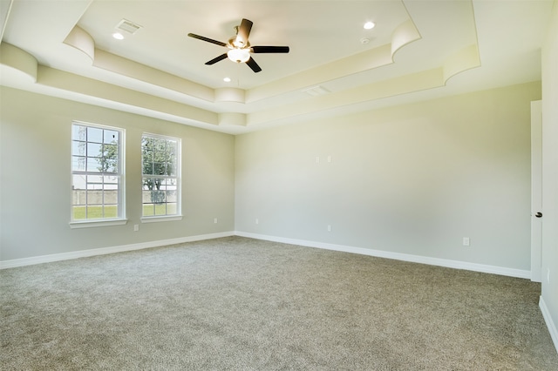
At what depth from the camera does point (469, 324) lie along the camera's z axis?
239 centimetres

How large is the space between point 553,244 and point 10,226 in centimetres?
631

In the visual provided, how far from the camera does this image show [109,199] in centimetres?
510

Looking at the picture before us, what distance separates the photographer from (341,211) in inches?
211

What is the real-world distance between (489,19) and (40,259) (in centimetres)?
628

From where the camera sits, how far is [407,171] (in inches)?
182

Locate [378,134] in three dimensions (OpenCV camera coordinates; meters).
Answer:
(1.76, -0.90, 4.93)

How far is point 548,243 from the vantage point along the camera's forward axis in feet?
7.93

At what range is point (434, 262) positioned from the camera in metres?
4.33

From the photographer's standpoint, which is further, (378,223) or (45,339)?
(378,223)

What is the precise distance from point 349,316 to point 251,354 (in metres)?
1.02

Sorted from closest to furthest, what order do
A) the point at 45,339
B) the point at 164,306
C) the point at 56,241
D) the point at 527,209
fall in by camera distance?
the point at 45,339
the point at 164,306
the point at 527,209
the point at 56,241

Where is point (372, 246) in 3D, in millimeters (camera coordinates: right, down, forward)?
(1670, 1095, 4973)

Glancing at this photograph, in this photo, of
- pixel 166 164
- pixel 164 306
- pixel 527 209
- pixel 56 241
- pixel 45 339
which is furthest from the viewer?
pixel 166 164

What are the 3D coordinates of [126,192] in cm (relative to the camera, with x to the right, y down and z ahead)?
(-285, 14, 523)

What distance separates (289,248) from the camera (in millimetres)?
5488

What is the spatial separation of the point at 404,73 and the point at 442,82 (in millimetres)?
517

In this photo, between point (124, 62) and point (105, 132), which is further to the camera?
point (105, 132)

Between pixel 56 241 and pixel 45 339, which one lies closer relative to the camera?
pixel 45 339

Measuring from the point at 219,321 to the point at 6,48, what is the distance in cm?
396

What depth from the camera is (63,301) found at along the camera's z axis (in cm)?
281

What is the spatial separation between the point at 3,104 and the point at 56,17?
2171 millimetres

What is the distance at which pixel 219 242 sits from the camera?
6066mm
